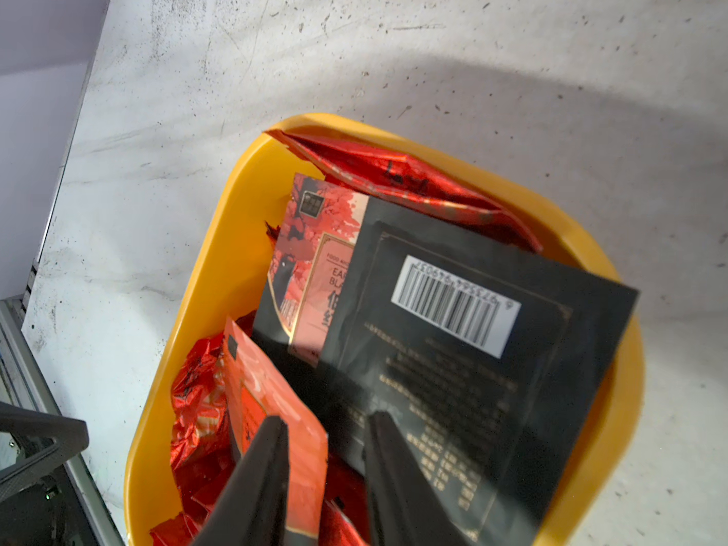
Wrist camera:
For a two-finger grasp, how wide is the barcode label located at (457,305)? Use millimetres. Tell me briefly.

The width across the barcode label located at (457,305) works out to 16 mm.

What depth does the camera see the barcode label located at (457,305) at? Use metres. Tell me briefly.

The barcode label located at (457,305) sits 0.106 m from the camera.

